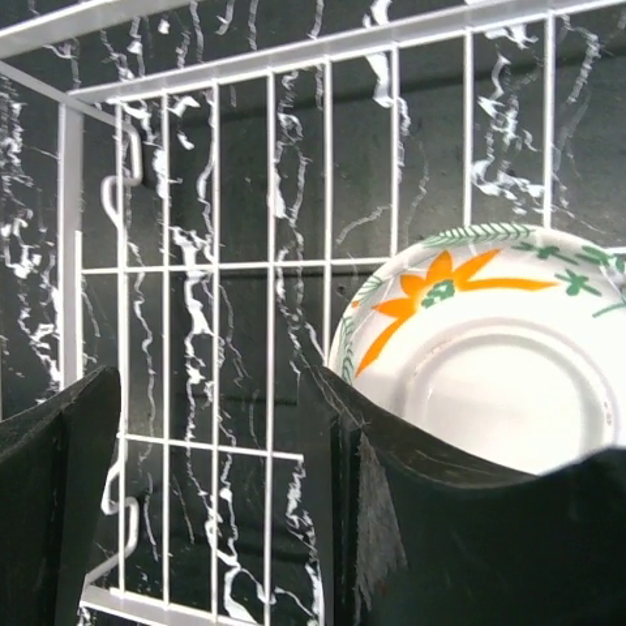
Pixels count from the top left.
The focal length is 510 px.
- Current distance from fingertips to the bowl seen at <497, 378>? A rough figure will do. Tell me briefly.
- Straight-line range from the fingertips to the bowl seen at <497, 378>: 13 cm.
